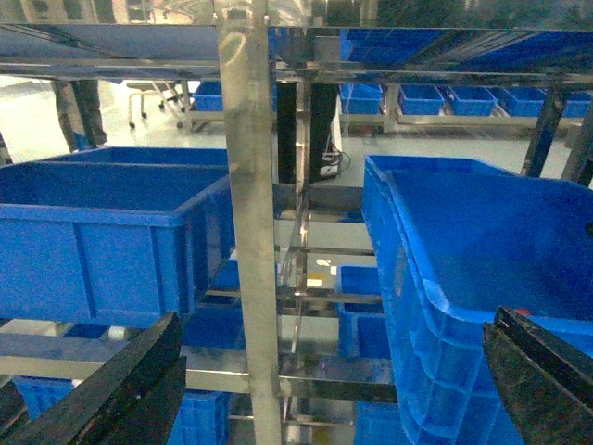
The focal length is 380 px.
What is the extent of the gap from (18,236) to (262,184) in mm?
364

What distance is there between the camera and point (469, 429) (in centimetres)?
33.4

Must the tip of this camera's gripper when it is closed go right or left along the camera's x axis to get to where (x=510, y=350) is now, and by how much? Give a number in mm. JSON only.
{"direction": "right", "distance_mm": 42}

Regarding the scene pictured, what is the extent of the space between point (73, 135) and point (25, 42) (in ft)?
2.40

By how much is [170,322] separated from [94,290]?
1.581 feet

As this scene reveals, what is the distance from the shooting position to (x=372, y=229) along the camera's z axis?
0.72 metres

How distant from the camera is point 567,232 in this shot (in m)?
0.64

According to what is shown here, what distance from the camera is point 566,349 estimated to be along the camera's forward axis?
79 millimetres

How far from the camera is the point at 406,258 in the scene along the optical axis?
417 mm

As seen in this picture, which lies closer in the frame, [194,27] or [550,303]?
[194,27]

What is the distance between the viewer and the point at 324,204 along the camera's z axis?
1190mm

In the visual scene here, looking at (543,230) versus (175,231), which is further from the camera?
(543,230)

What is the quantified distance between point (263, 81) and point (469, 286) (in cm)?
50.8

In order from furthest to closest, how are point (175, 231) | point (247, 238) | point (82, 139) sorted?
point (82, 139) → point (175, 231) → point (247, 238)

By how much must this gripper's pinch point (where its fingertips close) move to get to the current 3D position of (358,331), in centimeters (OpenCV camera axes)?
(12.9, 23.5, 86.9)

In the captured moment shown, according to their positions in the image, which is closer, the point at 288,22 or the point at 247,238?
the point at 288,22

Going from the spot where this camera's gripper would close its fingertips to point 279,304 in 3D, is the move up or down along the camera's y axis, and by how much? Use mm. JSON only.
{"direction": "down", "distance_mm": 59}

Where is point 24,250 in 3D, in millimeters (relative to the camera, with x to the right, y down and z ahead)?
(-363, 25, 486)

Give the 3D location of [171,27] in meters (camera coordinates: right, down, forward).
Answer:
(-0.104, -0.160, 0.293)

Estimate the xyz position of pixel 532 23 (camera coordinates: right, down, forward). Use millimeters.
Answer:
(154, -141, 253)

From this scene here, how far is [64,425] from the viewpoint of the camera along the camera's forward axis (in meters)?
0.06

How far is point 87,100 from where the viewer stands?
3.429 feet

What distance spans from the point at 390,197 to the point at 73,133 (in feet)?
3.22

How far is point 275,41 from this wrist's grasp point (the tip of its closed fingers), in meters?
0.27

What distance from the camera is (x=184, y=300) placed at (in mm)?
518

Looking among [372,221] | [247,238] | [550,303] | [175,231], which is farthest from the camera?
[372,221]

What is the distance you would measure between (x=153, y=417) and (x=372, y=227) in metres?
0.67
